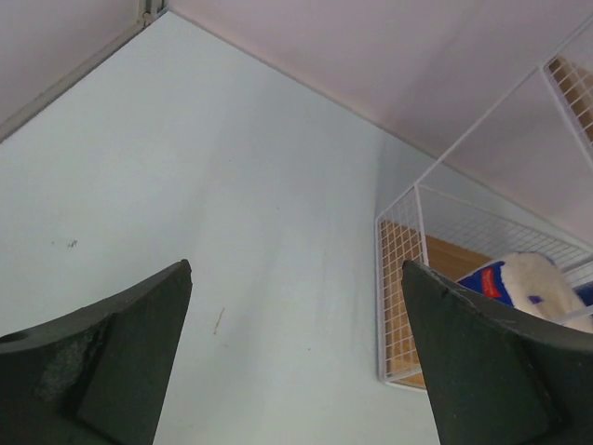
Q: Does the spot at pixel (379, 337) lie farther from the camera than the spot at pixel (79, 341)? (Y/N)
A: Y
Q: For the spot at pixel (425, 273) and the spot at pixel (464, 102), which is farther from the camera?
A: the spot at pixel (464, 102)
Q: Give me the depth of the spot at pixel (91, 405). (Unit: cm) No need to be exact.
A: 8 centimeters
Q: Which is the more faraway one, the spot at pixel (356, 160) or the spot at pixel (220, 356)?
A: the spot at pixel (356, 160)
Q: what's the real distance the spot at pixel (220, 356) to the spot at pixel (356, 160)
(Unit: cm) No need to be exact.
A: 32 centimeters
